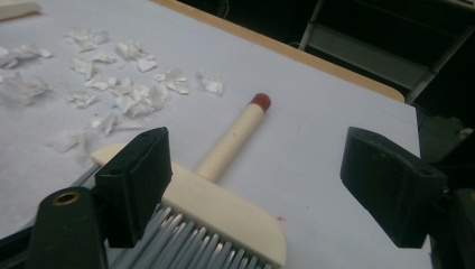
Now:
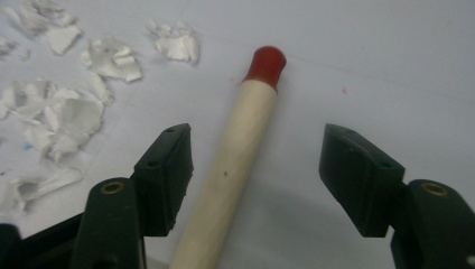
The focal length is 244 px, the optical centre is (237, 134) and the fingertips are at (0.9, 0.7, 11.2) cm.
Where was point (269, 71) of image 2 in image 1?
[262, 102]
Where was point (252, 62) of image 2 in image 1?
[253, 98]
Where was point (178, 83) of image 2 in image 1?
[209, 101]
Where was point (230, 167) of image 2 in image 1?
[236, 132]
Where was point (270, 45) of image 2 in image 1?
[264, 93]
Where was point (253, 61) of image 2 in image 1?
[254, 97]
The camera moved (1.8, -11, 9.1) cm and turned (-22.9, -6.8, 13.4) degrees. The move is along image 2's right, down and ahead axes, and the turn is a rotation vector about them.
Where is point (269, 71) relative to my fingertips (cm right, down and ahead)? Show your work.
In image 1: (262, 102)
Lens distortion: small
Without the rotation = (262, 102) rotated by (22.9, 6.8, -13.4) degrees = (276, -20)
Disparity in y = -20 - 71 = -91 px
Pixels from centre = -20 - 134 = -154 px
Depth = (focal length · move down - pixels from centre · move ahead) / disparity = (244 · (-11) - (-154) · 9.1) / (-91) = (-2684 - (-1401.4)) / (-91) = -1282.6 / (-91) = 14.1 cm
Right of the camera = (x - centre x) · depth / focal length = (269 - 237) · 14.1 / 244 = 1.8 cm
Down from the camera = (y - centre y) · depth / focal length = (71 - 134) · 14.1 / 244 = -3.6 cm
Offset = (right, down, depth) - fingertips = (1.8, -3.6, 14.1) - (0.9, 0.7, 11.2) = (0.9, -4.3, 2.9) cm
If I closed now, would that point be between the fingertips? no
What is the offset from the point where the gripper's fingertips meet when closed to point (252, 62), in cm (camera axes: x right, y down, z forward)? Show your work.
In image 1: (253, 98)
Lens distortion: small
Without the rotation = (253, 98) rotated by (22.9, 6.8, -13.4) degrees = (264, -22)
Disparity in y = -22 - 62 = -84 px
Pixels from centre = -22 - 134 = -156 px
Depth = (focal length · move down - pixels from centre · move ahead) / disparity = (244 · (-11) - (-156) · 9.1) / (-84) = (-2684 - (-1419.6)) / (-84) = -1264.4 / (-84) = 15.1 cm
Right of the camera = (x - centre x) · depth / focal length = (252 - 237) · 15.1 / 244 = 0.9 cm
Down from the camera = (y - centre y) · depth / focal length = (62 - 134) · 15.1 / 244 = -4.5 cm
Offset = (right, down, depth) - fingertips = (0.9, -4.5, 15.1) - (0.9, 0.7, 11.2) = (0.0, -5.2, 3.9) cm
If I closed now, would that point be between the fingertips? no
